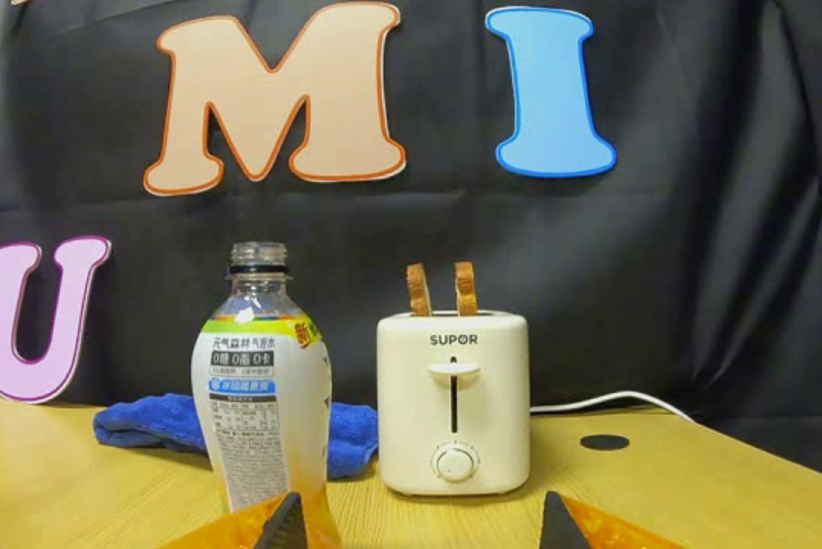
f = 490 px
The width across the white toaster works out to 12.7 cm.
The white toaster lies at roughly 39.3 cm from the camera.
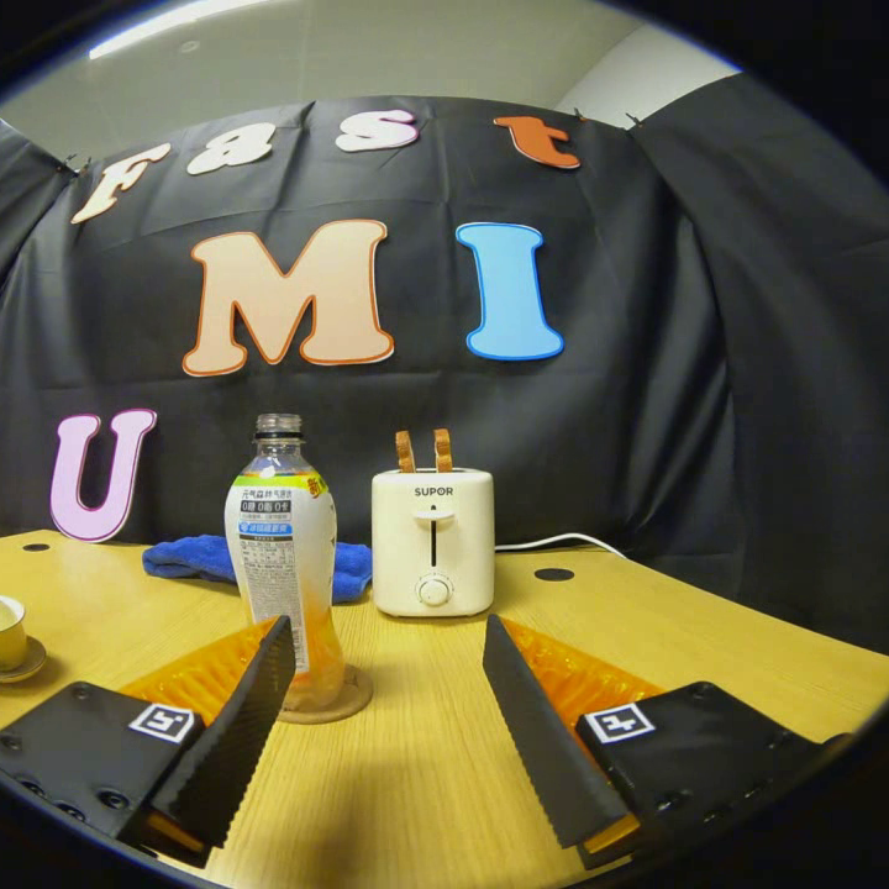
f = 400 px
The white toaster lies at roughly 39.3 cm from the camera.
